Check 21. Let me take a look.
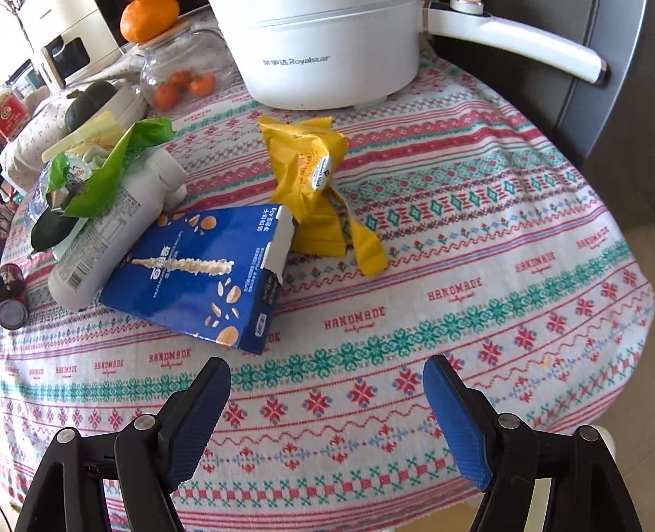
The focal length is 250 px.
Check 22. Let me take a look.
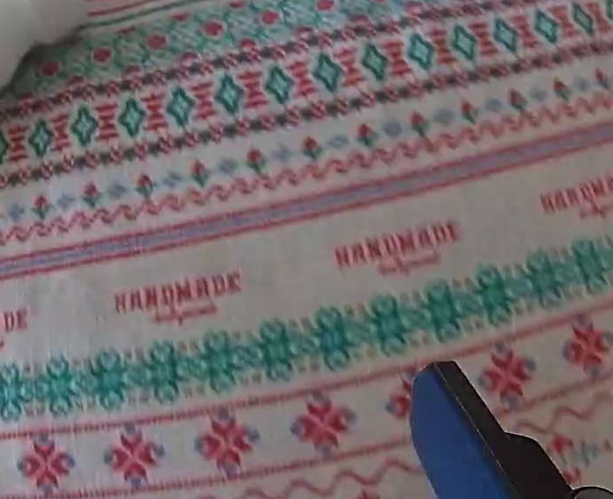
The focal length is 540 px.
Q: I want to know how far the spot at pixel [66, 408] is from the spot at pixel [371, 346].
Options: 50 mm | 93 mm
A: 93 mm
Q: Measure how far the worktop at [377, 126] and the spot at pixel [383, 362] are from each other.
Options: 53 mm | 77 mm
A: 77 mm
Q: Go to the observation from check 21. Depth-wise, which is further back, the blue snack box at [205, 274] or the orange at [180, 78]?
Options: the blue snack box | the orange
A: the orange
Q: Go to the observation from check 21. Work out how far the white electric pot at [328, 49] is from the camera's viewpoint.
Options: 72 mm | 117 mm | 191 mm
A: 191 mm
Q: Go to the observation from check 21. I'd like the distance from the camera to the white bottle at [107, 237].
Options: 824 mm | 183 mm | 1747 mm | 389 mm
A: 183 mm
